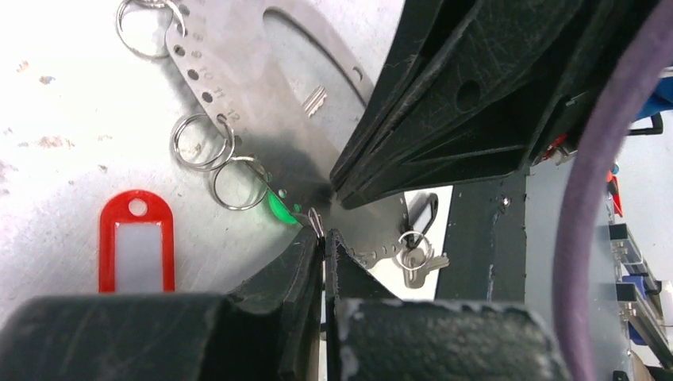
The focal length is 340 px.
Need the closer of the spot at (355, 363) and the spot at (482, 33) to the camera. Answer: The spot at (355, 363).
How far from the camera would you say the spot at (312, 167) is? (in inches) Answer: 6.6 in.
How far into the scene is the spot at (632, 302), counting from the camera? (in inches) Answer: 23.7 in.
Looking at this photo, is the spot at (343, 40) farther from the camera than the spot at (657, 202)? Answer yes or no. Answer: No.
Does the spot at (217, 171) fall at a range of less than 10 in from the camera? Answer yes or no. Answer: Yes.
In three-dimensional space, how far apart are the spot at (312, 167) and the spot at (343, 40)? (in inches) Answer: 3.6 in.
